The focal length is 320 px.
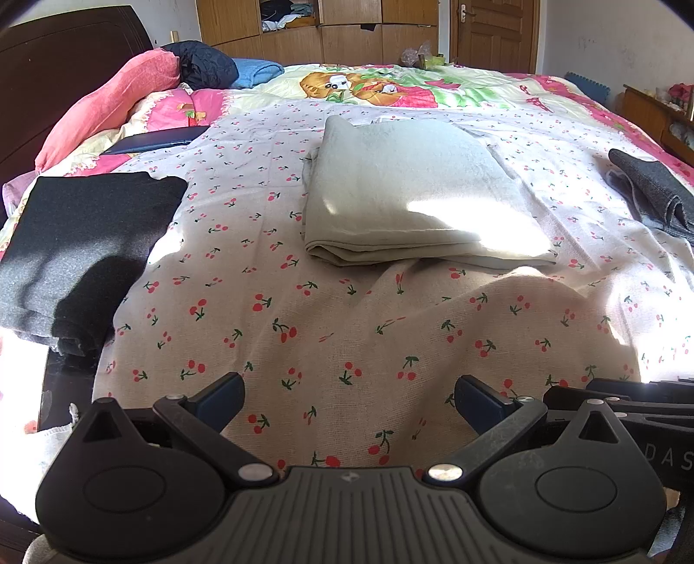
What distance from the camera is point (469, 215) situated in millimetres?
236

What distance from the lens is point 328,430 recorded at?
0.15 m

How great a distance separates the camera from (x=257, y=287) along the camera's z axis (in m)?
0.21

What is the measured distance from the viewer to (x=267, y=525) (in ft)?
0.14

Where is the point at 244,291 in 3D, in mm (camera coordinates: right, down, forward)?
(-72, -6, 212)

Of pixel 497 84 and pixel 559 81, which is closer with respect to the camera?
pixel 497 84

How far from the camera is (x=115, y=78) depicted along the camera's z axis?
18.93 inches

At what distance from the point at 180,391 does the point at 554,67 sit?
3483 millimetres

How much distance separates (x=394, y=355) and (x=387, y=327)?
22 mm

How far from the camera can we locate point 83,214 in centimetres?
25.9

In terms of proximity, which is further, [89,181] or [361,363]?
[89,181]

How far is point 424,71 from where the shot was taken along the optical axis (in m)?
0.92

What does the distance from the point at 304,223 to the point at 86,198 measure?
27.5 cm

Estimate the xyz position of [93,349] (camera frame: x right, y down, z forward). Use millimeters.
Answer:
(-203, 38, 194)

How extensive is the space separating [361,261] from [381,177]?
96 millimetres

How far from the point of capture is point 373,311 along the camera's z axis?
0.19 metres

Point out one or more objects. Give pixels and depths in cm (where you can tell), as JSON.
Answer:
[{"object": "folded black garment", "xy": [82, 243], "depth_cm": 23.8}, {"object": "cherry-print sheet", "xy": [347, 329], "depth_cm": 17.6}, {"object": "dark grey folded garment", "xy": [655, 191]}]

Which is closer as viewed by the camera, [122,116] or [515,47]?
[122,116]
